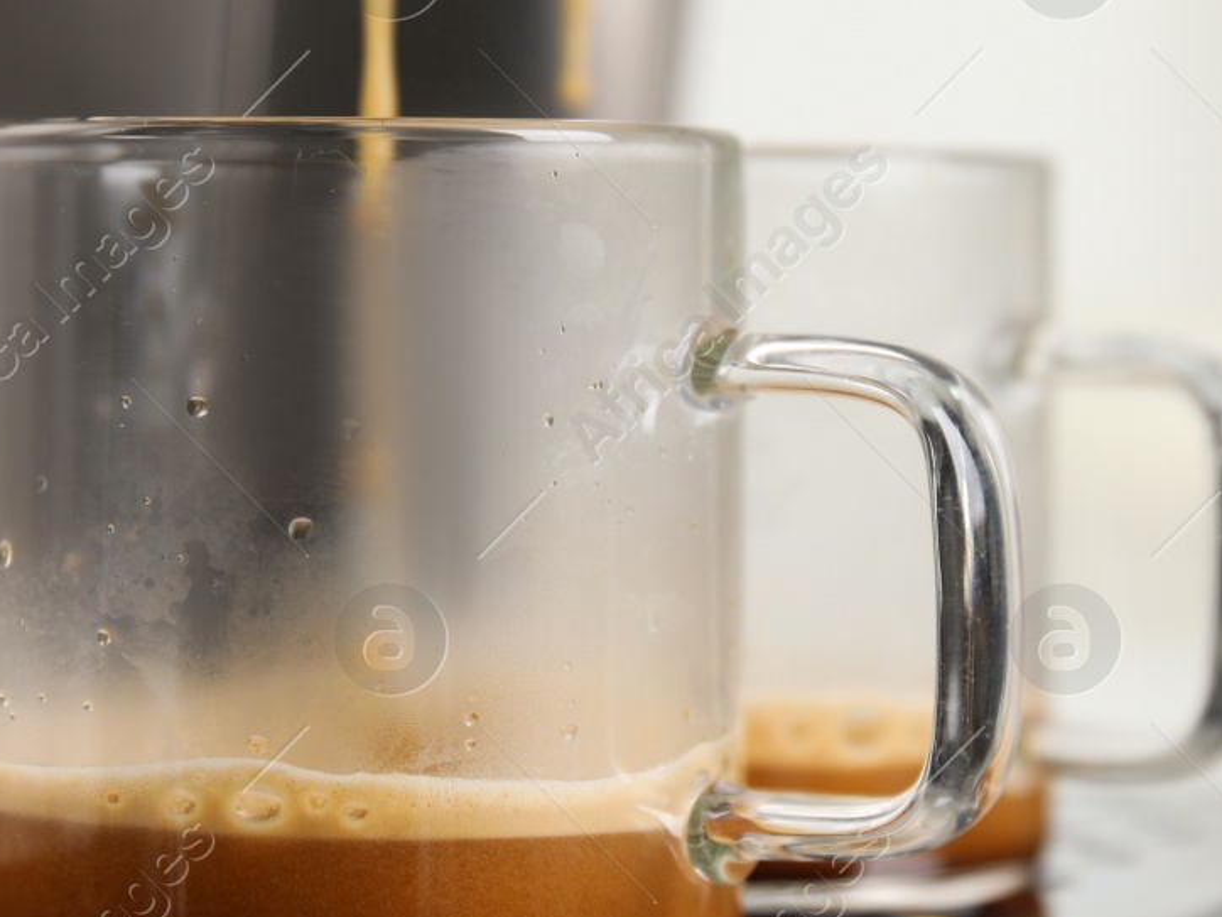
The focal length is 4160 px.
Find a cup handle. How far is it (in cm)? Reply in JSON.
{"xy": [957, 610], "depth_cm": 34.1}
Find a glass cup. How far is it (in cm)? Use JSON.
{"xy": [378, 568], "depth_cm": 32.9}
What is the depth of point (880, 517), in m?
0.40
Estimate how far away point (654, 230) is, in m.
0.34
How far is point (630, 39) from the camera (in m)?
0.44
